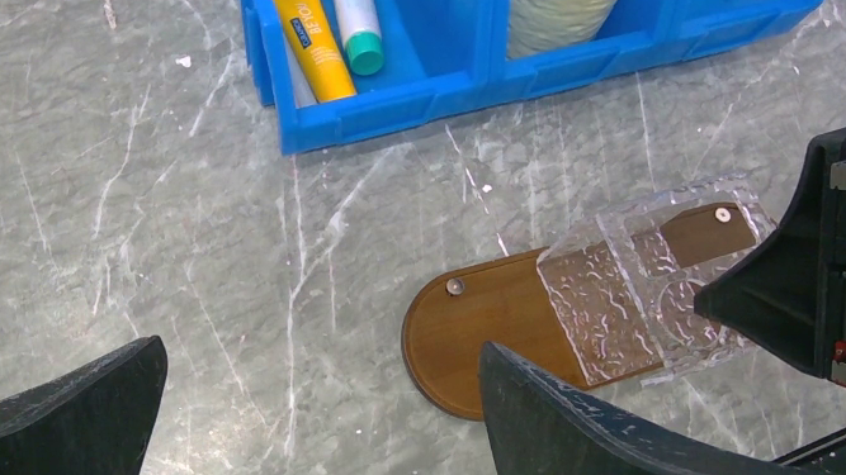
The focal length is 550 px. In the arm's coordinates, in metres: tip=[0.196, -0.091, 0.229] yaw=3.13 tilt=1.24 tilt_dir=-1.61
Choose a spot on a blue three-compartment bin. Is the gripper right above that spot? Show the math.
Blue three-compartment bin: at (449, 75)
Where the gripper would land: (297, 431)
Error right in the image ≈ 0.094 m
Error up in the image ≈ 0.240 m
Image right, in the arm's axes = (cos(yaw), sin(yaw)) = (cos(3.13), sin(3.13)) = (-1.000, 0.012)
Image up, in the arm's axes = (-sin(yaw), cos(yaw)) = (-0.012, -1.000)
Move = error right · image right + error up · image up = 0.094 · (-1.000, 0.012) + 0.240 · (-0.012, -1.000) = (-0.097, -0.239) m
New position = tip + move = (0.196, -0.091) + (-0.097, -0.239) = (0.099, -0.330) m
Length of the move = √((-0.097)² + (-0.239)²) = 0.258 m
Lined up (within 0.02 m)? 0.258 ≥ 0.02, so no
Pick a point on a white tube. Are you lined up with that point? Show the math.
White tube: at (357, 41)
Where the gripper would land: (297, 431)
Error right in the image ≈ 0.032 m
Error up in the image ≈ 0.287 m
Image right, in the arm's axes = (cos(yaw), sin(yaw)) = (cos(3.13), sin(3.13)) = (-1.000, 0.012)
Image up, in the arm's axes = (-sin(yaw), cos(yaw)) = (-0.012, -1.000)
Move = error right · image right + error up · image up = 0.032 · (-1.000, 0.012) + 0.287 · (-0.012, -1.000) = (-0.035, -0.287) m
New position = tip + move = (0.196, -0.091) + (-0.035, -0.287) = (0.161, -0.378) m
Length of the move = √((-0.035)² + (-0.287)²) = 0.289 m
Lined up (within 0.02 m)? 0.289 ≥ 0.02, so no
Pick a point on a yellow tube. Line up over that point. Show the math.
Yellow tube: at (311, 56)
Where the gripper would land: (297, 431)
Error right in the image ≈ -0.002 m
Error up in the image ≈ 0.273 m
Image right, in the arm's axes = (cos(yaw), sin(yaw)) = (cos(3.13), sin(3.13)) = (-1.000, 0.012)
Image up, in the arm's axes = (-sin(yaw), cos(yaw)) = (-0.012, -1.000)
Move = error right · image right + error up · image up = -0.002 · (-1.000, 0.012) + 0.273 · (-0.012, -1.000) = (-0.001, -0.273) m
New position = tip + move = (0.196, -0.091) + (-0.001, -0.273) = (0.195, -0.364) m
Length of the move = √((-0.001)² + (-0.273)²) = 0.273 m
Lined up to begin with (within 0.02 m)? 0.273 ≥ 0.02, so no
